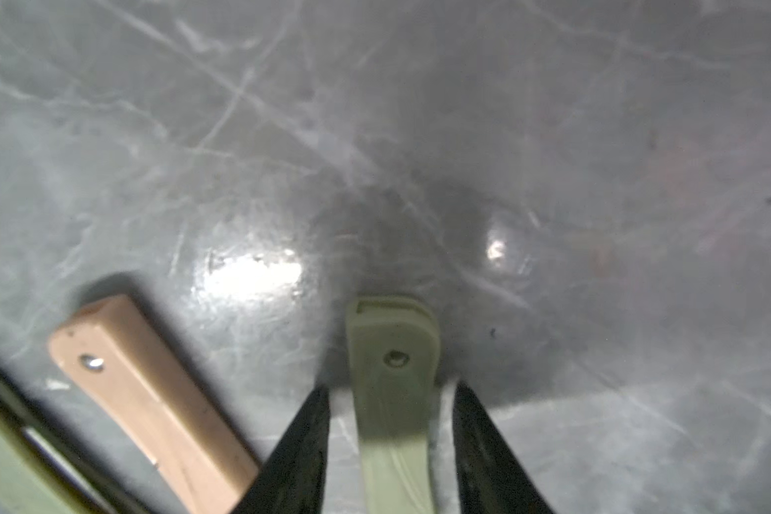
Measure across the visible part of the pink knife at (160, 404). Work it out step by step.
Actual span ≈ 2.3 cm
Opposite edges: (127, 434), (192, 377)
Span in pixels = √((192 − 127)² + (434 − 377)²) = 86 px
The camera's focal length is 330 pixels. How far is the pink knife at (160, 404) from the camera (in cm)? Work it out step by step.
Distance from the camera = focal length × actual span / span in pixels = 330 × 2.3 / 86 = 8.8 cm
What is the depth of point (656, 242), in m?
0.075
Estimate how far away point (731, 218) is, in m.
0.073
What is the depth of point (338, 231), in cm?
7.5
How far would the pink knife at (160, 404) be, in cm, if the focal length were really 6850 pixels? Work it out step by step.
Distance from the camera = focal length × actual span / span in pixels = 6850 × 2.3 / 86 = 183.2 cm
